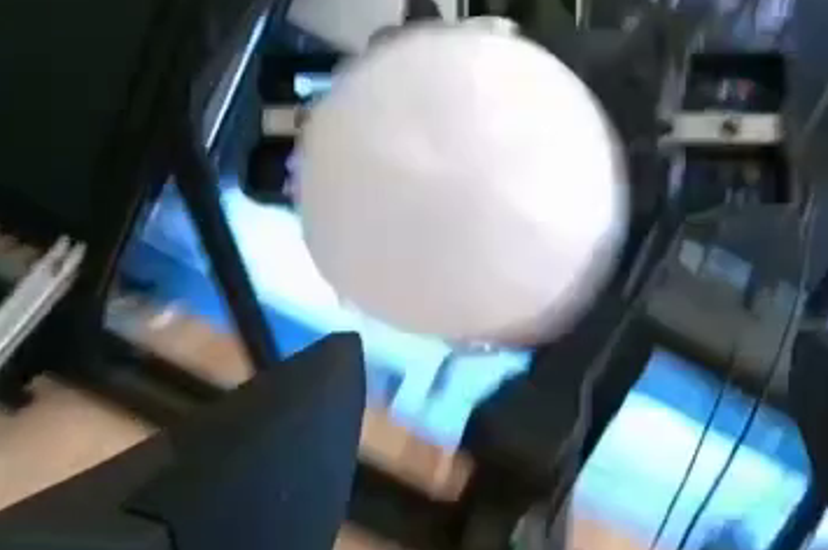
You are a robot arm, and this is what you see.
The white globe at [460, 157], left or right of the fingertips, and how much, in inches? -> Left 0.9 inches
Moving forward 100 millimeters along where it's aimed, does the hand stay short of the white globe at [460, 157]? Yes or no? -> No
